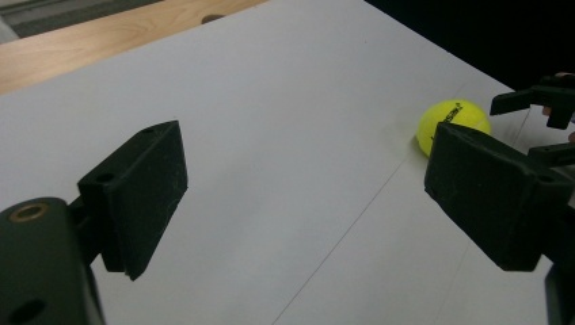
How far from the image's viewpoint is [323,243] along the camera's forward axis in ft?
0.793

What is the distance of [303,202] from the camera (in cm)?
26.0

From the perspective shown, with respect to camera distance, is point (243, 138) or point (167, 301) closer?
point (167, 301)

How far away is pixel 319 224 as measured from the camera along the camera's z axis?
9.88 inches

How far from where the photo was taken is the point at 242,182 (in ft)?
0.848

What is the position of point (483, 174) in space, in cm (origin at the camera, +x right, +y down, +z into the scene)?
(5.2, 0.3, 7.7)

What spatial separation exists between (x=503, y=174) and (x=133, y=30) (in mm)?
435

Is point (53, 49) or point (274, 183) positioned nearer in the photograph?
point (274, 183)

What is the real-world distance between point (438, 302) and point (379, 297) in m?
0.052

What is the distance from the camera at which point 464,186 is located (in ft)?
0.276

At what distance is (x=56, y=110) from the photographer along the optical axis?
261mm

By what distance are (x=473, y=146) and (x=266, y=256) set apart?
0.177 meters

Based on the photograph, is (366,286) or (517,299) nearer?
(366,286)

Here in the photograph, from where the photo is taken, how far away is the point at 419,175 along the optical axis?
0.309 meters

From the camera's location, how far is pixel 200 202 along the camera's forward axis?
0.239 m

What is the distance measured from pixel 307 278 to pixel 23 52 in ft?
1.254

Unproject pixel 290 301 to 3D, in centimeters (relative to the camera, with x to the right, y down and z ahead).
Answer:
(0.2, 9.9, 21.0)
